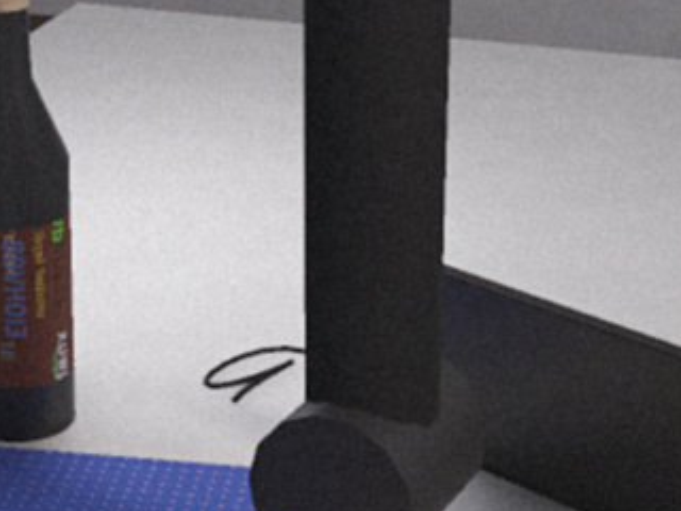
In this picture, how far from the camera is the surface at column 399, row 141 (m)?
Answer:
0.85
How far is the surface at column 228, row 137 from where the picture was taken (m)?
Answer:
1.84
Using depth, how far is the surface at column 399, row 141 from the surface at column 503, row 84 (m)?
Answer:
1.19
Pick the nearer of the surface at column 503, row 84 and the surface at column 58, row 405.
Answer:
surface at column 58, row 405
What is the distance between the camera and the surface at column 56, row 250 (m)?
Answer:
1.21
